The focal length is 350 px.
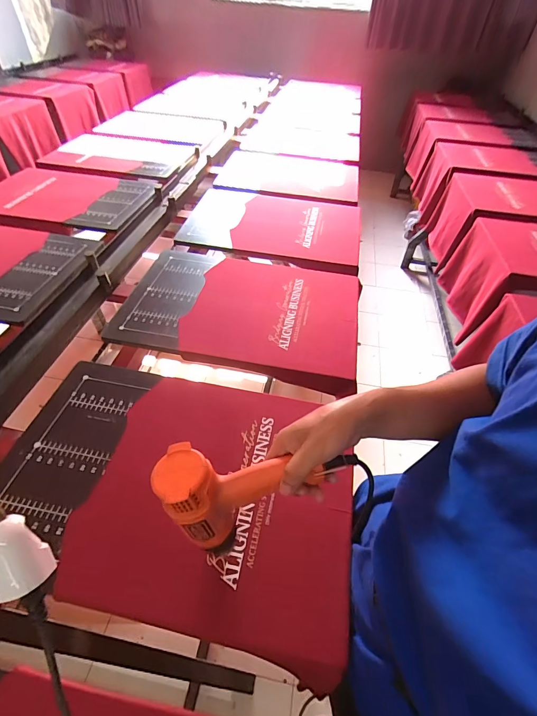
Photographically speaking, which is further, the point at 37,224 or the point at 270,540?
the point at 37,224

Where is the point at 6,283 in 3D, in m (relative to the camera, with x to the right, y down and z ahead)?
(-0.732, -0.207, 0.973)

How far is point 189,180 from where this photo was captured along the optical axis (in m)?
1.532

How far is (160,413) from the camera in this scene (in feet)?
2.327

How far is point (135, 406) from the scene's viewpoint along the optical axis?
2.280ft

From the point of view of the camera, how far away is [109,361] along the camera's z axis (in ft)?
5.793

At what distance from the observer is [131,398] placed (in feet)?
2.364

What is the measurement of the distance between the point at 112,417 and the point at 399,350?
6.195ft

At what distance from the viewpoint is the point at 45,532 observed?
0.532 meters

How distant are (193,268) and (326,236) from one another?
49.2 cm

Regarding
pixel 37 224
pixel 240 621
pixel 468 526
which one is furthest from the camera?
pixel 37 224

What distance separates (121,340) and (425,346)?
189.5cm

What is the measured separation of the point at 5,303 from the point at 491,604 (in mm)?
1112

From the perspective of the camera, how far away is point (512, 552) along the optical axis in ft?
0.844

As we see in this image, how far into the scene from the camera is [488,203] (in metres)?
1.603

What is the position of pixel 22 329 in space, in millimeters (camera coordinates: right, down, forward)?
(-610, -72, 865)

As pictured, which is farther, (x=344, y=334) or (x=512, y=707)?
(x=344, y=334)

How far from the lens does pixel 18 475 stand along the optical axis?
591mm

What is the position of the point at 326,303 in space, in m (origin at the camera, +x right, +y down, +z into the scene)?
(0.161, -0.150, 0.962)

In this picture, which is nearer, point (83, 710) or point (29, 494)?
point (83, 710)

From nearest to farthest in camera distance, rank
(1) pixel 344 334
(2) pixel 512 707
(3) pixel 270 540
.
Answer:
1. (2) pixel 512 707
2. (3) pixel 270 540
3. (1) pixel 344 334

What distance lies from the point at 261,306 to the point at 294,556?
1.950 ft

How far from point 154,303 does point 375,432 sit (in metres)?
0.715
